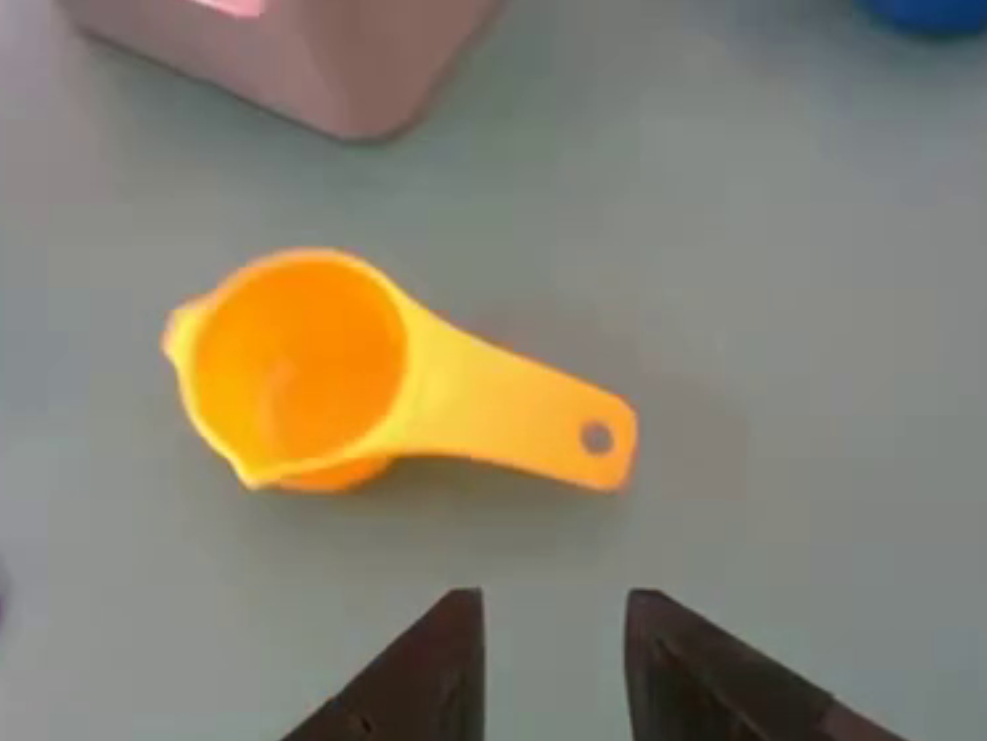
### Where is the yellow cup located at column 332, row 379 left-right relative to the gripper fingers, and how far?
6.0 centimetres to the left

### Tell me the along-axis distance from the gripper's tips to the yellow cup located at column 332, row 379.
around 18.6 centimetres

